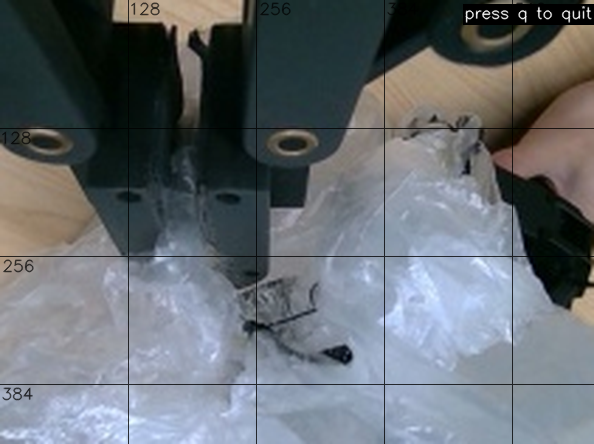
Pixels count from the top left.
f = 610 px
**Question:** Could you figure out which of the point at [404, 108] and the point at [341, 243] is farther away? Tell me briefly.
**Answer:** Probably the point at [404, 108].

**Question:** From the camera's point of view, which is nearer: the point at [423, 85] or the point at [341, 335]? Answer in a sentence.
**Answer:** Pretty sure it's the point at [341, 335].

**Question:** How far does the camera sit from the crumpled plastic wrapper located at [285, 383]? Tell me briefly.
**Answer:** Maybe 115 mm.

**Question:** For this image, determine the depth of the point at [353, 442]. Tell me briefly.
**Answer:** 126 mm, roughly.

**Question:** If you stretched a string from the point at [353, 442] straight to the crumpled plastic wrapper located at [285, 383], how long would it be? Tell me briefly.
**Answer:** 24 mm

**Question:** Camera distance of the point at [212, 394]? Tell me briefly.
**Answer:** Estimated at 113 mm.

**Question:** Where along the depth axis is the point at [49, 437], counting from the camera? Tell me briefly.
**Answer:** 114 mm, roughly.

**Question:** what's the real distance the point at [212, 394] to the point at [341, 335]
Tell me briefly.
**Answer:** Close to 27 mm.

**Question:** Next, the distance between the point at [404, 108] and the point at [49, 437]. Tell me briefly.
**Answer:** Estimated: 282 mm.

